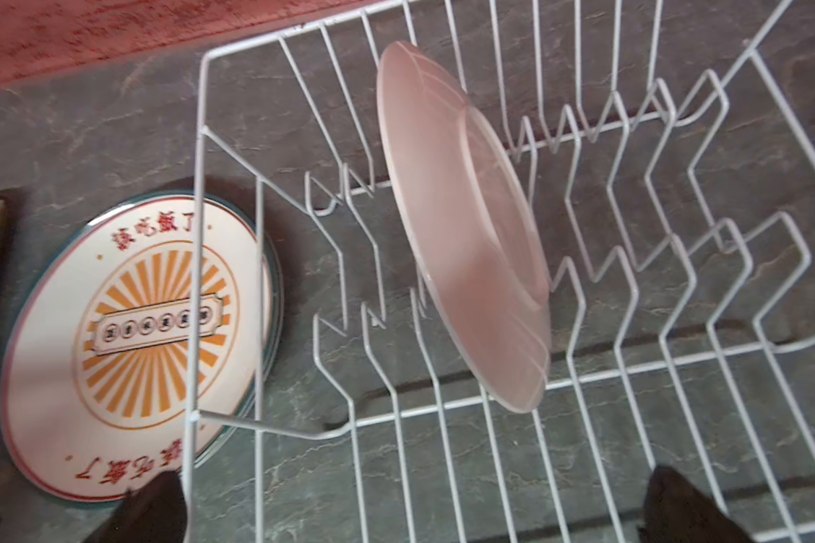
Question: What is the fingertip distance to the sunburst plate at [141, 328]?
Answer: 31.7 cm

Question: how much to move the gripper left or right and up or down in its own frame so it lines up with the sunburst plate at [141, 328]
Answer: 18.6 cm to the left, 13.2 cm down

